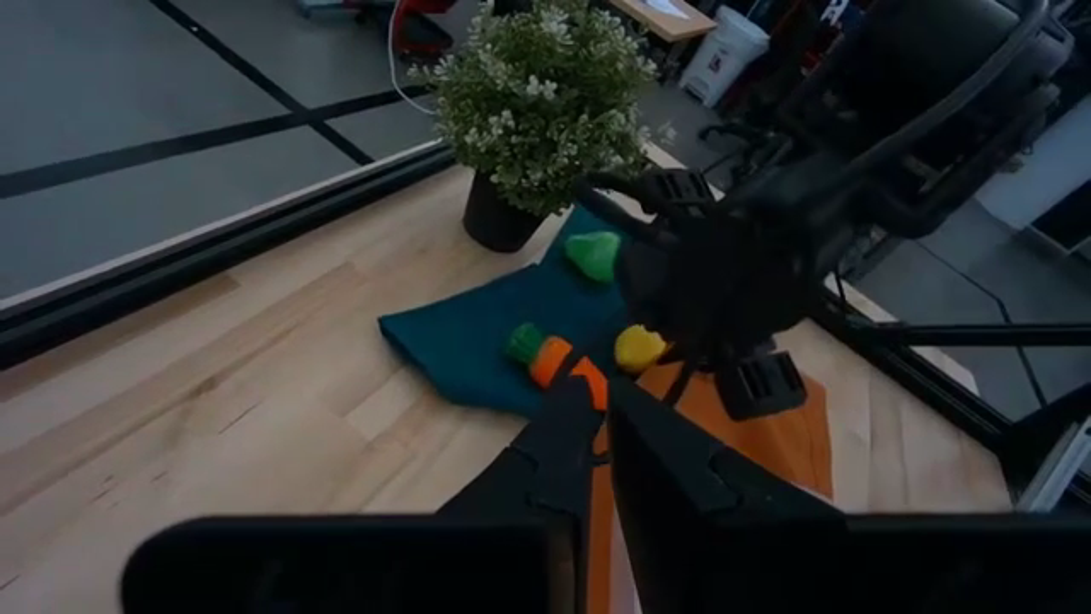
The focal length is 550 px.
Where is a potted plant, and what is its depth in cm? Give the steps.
Position in the image: (548, 74)
Edge pixels: (455, 156), (634, 40)
Apparent size = √((634 − 455)² + (156 − 40)²) = 213 px
Real size ≈ 15.5 cm
Distance = focal length × real size ÷ apparent size = 550 × 15.5 ÷ 213 = 40.0 cm
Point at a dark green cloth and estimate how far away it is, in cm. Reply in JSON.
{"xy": [449, 335], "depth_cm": 40.8}
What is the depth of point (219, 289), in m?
0.36
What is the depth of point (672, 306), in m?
0.30
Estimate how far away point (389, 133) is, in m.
2.31
